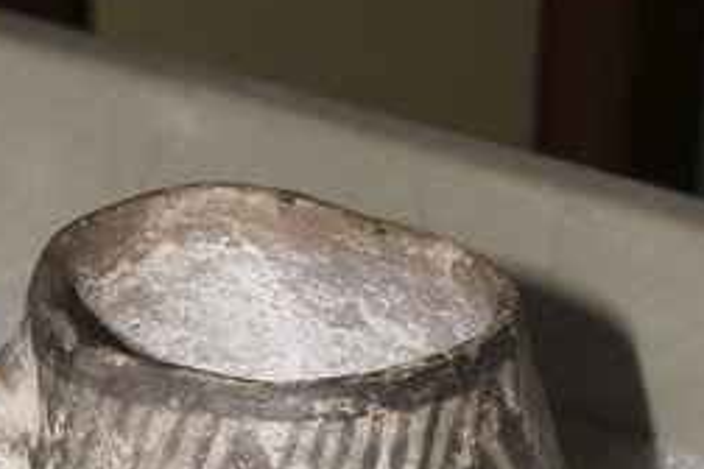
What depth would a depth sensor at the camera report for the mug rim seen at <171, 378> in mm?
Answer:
565mm
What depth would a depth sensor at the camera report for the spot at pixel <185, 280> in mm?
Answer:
640mm
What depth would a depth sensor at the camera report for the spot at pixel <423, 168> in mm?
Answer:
824mm
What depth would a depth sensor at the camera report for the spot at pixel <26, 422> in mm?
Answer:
593mm
